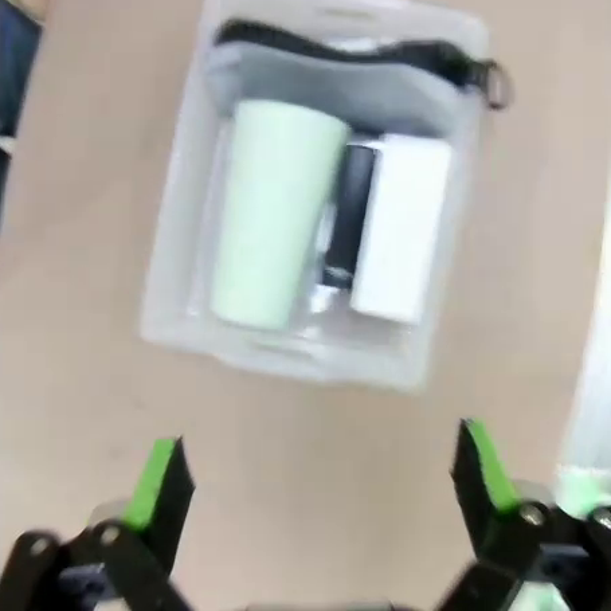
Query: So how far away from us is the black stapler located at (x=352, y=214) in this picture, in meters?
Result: Approx. 0.355 m
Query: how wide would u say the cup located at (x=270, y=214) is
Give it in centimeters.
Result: Approx. 7.2 cm
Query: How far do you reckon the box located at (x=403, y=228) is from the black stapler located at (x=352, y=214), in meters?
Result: Approx. 0.041 m
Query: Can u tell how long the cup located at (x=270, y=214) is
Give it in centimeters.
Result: Approx. 16.9 cm
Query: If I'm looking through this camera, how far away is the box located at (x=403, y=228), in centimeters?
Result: Approx. 33.6 cm
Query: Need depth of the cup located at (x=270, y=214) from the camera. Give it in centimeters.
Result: Approx. 34.7 cm
